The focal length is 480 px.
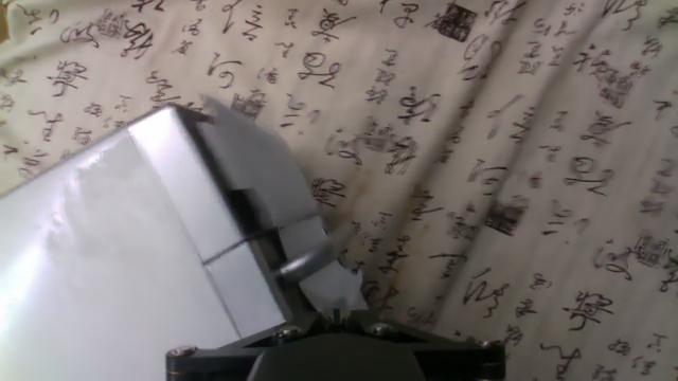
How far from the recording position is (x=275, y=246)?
0.264 m

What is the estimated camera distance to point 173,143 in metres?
0.232

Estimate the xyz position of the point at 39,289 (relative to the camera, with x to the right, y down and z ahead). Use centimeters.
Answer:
(-15.0, 5.1, 23.8)

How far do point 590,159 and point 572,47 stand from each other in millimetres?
110

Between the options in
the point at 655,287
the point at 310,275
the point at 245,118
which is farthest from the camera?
the point at 655,287

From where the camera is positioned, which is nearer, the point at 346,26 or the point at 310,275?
the point at 310,275

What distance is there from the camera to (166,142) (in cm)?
23.2

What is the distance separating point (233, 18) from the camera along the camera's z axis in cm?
50.0

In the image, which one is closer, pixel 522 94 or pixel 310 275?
pixel 310 275

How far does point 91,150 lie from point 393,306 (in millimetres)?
329

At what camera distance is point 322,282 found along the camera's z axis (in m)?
0.308

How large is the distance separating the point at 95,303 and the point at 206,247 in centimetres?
6.2

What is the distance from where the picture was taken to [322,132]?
489mm

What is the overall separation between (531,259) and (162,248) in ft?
1.195

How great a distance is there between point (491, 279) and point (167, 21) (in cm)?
42.5

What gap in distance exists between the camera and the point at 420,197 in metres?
0.478

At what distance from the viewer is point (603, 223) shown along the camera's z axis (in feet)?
1.523

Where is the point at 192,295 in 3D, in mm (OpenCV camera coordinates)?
(-72, 53, 231)

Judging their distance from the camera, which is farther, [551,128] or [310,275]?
[551,128]

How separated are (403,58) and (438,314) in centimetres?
25.9

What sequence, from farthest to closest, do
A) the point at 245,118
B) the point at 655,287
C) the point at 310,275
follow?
the point at 655,287 → the point at 245,118 → the point at 310,275

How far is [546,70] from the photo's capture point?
0.468 m

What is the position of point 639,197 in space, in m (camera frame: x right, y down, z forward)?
(0.285, 0.011, 0.461)
